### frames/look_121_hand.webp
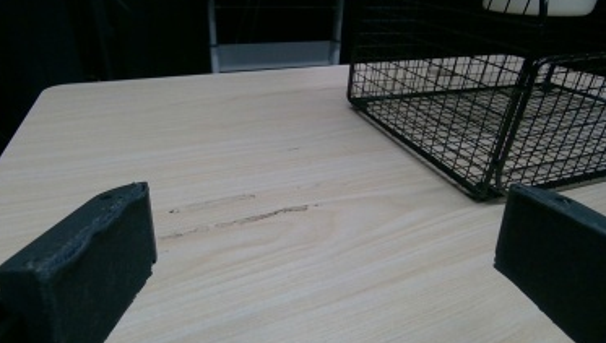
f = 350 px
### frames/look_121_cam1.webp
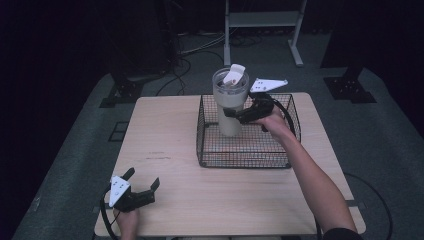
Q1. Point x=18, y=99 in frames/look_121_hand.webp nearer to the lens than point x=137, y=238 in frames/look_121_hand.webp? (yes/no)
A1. No.

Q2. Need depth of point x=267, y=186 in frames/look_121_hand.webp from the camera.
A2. 26.8 centimetres.

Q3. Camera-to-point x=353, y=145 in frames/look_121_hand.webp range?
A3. 33.3 centimetres.

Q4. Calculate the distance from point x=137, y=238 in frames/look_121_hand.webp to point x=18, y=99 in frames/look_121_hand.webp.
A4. 173.2 centimetres.

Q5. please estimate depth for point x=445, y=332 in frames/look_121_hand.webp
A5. 16.4 centimetres.

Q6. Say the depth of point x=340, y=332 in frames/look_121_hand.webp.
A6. 16.2 centimetres.

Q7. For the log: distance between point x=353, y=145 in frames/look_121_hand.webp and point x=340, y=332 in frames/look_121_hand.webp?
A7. 20.0 centimetres.

